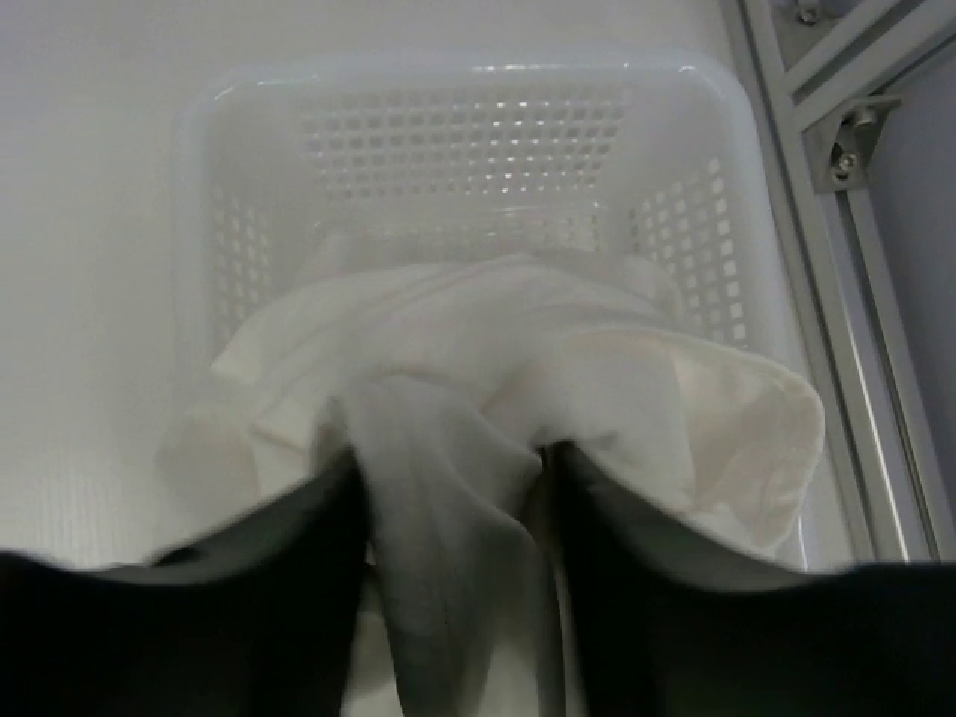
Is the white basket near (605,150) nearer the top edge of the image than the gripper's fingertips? yes
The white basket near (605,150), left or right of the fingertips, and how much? 76 millimetres right
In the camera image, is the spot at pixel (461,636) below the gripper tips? yes
